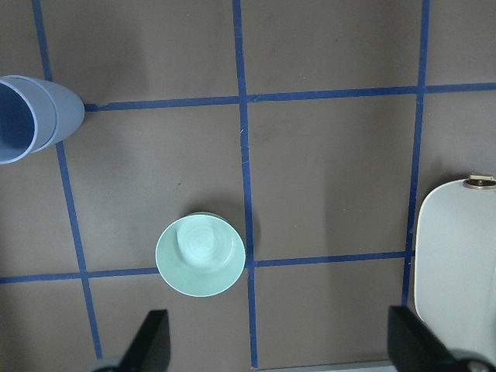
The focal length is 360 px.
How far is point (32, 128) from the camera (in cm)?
42.4
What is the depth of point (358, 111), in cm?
47.7
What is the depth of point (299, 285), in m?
0.543
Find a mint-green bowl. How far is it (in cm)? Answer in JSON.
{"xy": [200, 255], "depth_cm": 52.2}
